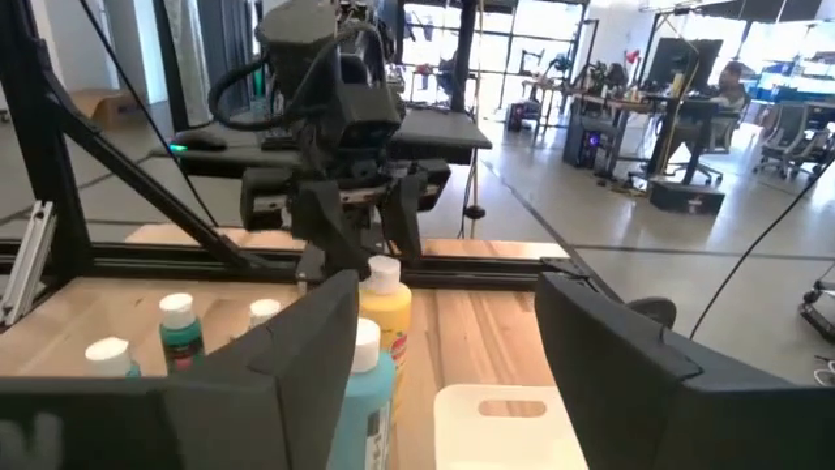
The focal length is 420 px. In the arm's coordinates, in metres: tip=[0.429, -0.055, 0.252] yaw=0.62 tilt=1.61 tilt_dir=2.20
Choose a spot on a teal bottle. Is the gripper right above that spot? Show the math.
Teal bottle: pixel (180, 332)
Going straight down, the gripper lands: below the picture
Offset right in the picture ≈ -0.203 m
Offset up in the picture ≈ 0.228 m
Picture right, in the arm's axes = (cos(yaw), sin(yaw)) = (cos(0.62), sin(0.62)) = (0.814, 0.581)
Picture up, in the arm's axes = (-sin(yaw), cos(yaw)) = (-0.581, 0.814)
Move = offset right × picture right + offset up × picture up = -0.203 × (0.814, 0.581) + 0.228 × (-0.581, 0.814) = (-0.298, 0.068) m
Target = tip + move = (0.429, -0.055) + (-0.298, 0.068) = (0.131, 0.013) m
Length of the move = √((-0.298)² + 0.068²) = 0.306 m
Lined up (within 0.02 m)? 0.306 ≥ 0.02, so no
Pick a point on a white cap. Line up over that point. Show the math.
White cap: pixel (367, 351)
Going straight down, the gripper lands: below the picture
Offset right in the picture ≈ -0.030 m
Offset up in the picture ≈ 0.117 m
Picture right, in the arm's axes = (cos(yaw), sin(yaw)) = (cos(0.62), sin(0.62)) = (0.814, 0.581)
Picture up, in the arm's axes = (-sin(yaw), cos(yaw)) = (-0.581, 0.814)
Move = offset right × picture right + offset up × picture up = -0.030 × (0.814, 0.581) + 0.117 × (-0.581, 0.814) = (-0.092, 0.078) m
Target = tip + move = (0.429, -0.055) + (-0.092, 0.078) = (0.337, 0.023) m
Length of the move = √((-0.092)² + 0.078²) = 0.121 m
Lined up already (within 0.02 m)? 0.121 ≥ 0.02, so no
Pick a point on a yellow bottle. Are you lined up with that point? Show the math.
Yellow bottle: pixel (384, 293)
Going straight down, the gripper lands: below the picture
Offset right in the picture ≈ -0.026 m
Offset up in the picture ≈ 0.201 m
Picture right, in the arm's axes = (cos(yaw), sin(yaw)) = (cos(0.62), sin(0.62)) = (0.814, 0.581)
Picture up, in the arm's axes = (-sin(yaw), cos(yaw)) = (-0.581, 0.814)
Move = offset right × picture right + offset up × picture up = -0.026 × (0.814, 0.581) + 0.201 × (-0.581, 0.814) = (-0.138, 0.149) m
Target = tip + move = (0.429, -0.055) + (-0.138, 0.149) = (0.291, 0.094) m
Length of the move = √((-0.138)² + 0.149²) = 0.203 m
Lined up (within 0.02 m)? 0.203 ≥ 0.02, so no
